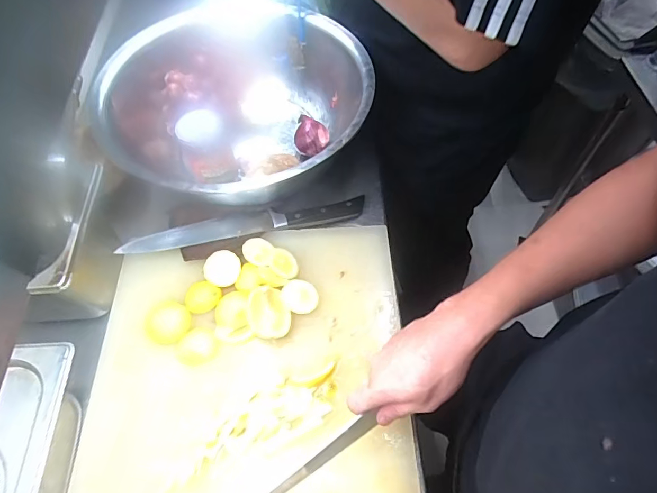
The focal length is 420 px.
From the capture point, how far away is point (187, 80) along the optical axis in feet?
2.16

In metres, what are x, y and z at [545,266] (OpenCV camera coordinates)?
(0.185, 0.017, 0.356)

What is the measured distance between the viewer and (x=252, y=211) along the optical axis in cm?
57.7

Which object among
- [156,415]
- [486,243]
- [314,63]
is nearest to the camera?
[156,415]

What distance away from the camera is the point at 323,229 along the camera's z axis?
0.57m

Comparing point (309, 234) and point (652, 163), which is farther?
point (309, 234)

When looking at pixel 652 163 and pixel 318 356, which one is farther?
pixel 318 356

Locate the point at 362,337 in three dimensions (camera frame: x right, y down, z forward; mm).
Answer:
(40, 105, 489)

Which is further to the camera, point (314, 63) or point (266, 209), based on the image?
point (314, 63)

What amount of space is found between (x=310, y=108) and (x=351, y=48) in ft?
0.42

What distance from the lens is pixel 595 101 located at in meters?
1.16

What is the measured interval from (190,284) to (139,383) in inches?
4.96

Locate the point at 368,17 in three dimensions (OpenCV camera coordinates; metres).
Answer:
(0.057, -0.324, 0.592)

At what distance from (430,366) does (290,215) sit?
291 millimetres

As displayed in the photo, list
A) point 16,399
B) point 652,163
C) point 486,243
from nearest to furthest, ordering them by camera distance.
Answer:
1. point 652,163
2. point 16,399
3. point 486,243

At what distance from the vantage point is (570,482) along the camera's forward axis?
0.808 feet

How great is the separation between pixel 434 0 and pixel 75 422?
0.55 metres

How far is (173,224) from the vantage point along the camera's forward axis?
1.872 ft

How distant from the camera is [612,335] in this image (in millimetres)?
261

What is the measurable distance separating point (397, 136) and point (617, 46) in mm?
782

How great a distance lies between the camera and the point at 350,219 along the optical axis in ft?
1.95

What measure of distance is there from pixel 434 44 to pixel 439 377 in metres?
0.33

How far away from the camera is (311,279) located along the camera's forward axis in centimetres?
52.6
